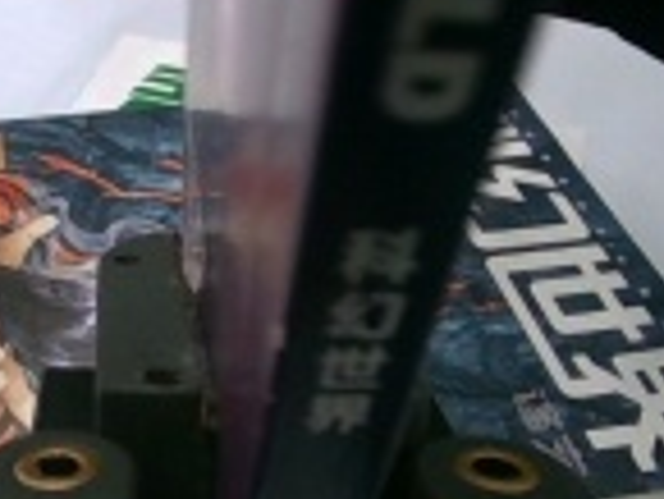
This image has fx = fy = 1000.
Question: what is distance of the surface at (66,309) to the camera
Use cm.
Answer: Roughly 28.1cm from the viewpoint.

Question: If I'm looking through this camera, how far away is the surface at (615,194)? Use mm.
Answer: The surface at (615,194) sits about 396mm away.

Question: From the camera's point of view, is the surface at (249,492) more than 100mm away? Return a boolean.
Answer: False

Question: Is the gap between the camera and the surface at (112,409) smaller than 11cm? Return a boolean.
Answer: True

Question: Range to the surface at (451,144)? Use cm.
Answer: About 4.9cm.

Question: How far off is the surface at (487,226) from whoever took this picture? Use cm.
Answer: Depth: 33.5cm.

